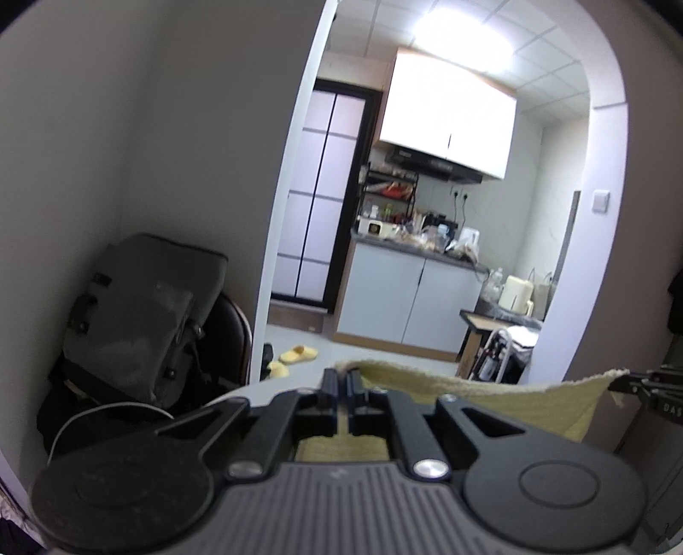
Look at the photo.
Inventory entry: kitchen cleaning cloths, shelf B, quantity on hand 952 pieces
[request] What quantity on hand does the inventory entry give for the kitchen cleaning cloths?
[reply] 952 pieces
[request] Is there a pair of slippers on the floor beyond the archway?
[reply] Yes, there is.
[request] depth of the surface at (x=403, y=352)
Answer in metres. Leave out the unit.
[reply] 2.26
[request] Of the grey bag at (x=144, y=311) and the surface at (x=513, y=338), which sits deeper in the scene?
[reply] surface at (x=513, y=338)
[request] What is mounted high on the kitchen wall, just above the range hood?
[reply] It is a white wall cabinet.
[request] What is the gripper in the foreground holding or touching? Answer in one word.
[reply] Cloth
